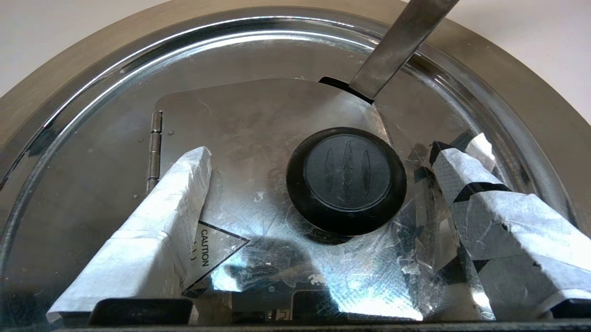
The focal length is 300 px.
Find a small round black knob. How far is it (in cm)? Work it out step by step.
Pixel: (356, 174)
Endpoints: (306, 219), (384, 142)
Span in the image = sqrt((384 - 306)^2 + (219 - 142)^2) = 110 px
True span ≈ 4.0 cm
Distance = focal length * true span / span in the image = 300 * 4.0 / 110 = 10.9 cm
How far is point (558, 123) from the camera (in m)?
0.138
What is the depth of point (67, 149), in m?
0.131
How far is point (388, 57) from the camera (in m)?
0.130
